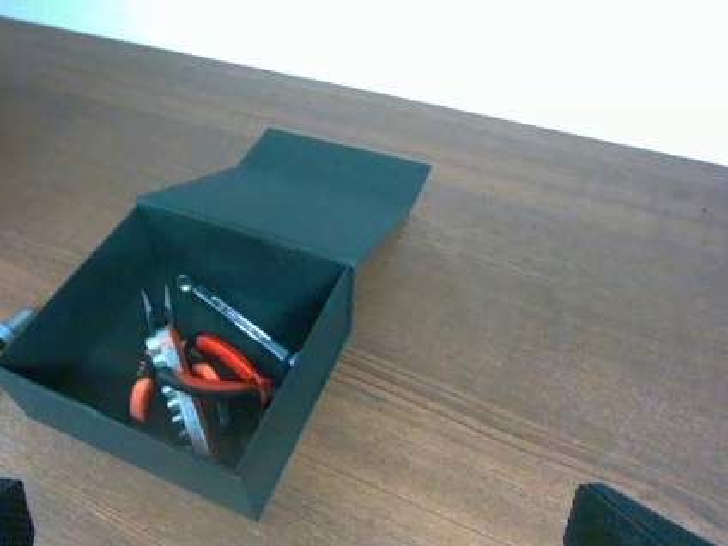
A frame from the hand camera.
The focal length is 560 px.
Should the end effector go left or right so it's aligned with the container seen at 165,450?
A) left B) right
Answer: A
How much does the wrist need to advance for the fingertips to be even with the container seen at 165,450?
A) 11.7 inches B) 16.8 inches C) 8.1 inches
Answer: C
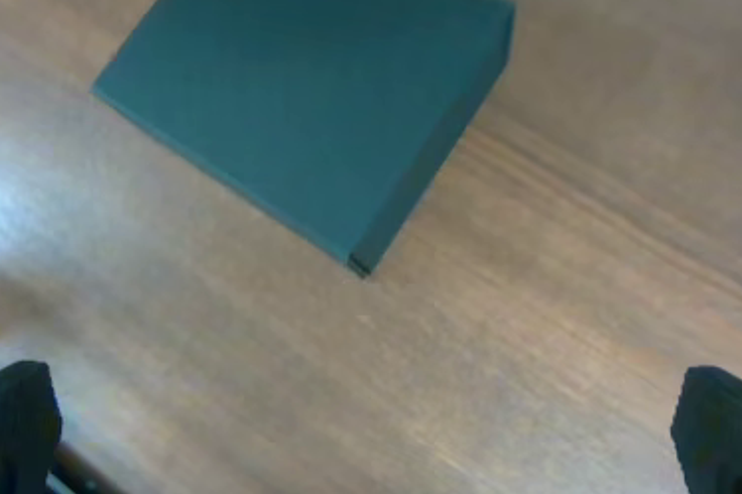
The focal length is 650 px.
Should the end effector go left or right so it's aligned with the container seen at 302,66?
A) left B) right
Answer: A
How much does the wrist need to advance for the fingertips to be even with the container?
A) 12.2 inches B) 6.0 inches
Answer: A
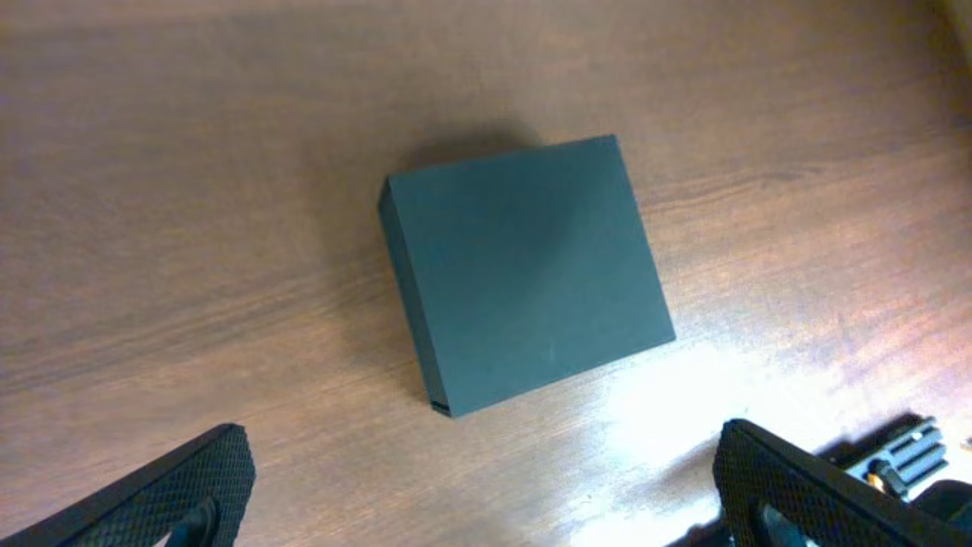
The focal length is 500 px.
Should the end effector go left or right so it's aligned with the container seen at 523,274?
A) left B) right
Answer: B
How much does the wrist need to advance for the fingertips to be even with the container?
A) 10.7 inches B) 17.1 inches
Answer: A
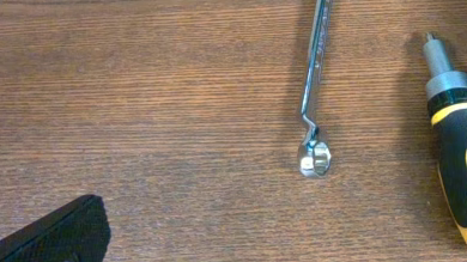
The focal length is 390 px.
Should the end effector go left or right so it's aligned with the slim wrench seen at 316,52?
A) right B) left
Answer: A
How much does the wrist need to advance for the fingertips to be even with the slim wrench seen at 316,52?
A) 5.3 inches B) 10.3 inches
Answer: A
